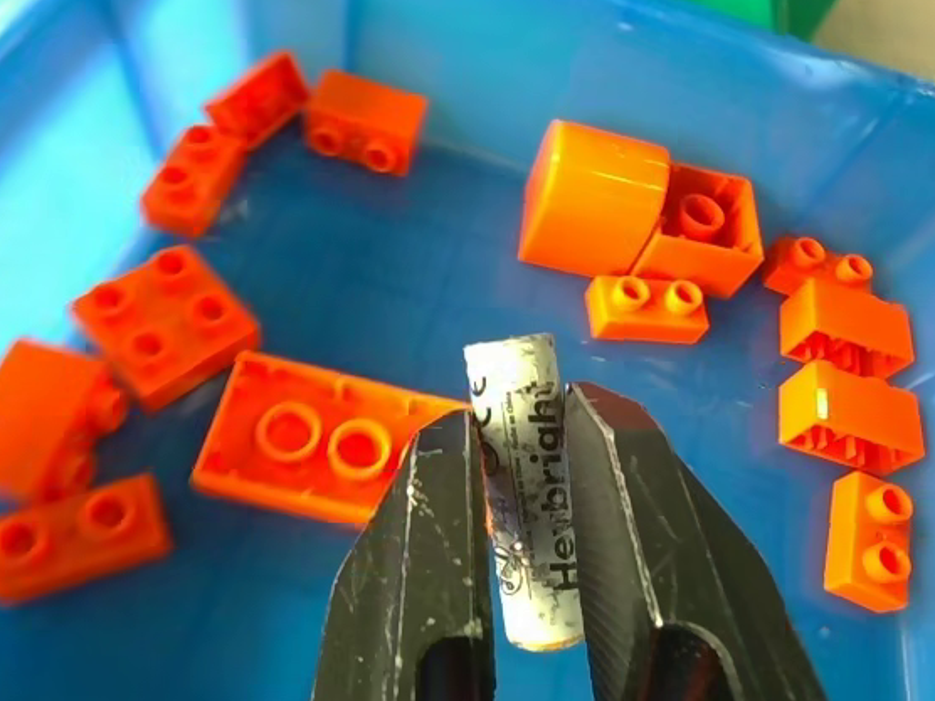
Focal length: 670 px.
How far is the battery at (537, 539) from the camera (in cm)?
10.3
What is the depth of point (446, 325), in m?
0.172
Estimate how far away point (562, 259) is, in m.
0.181
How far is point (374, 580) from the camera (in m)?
0.065
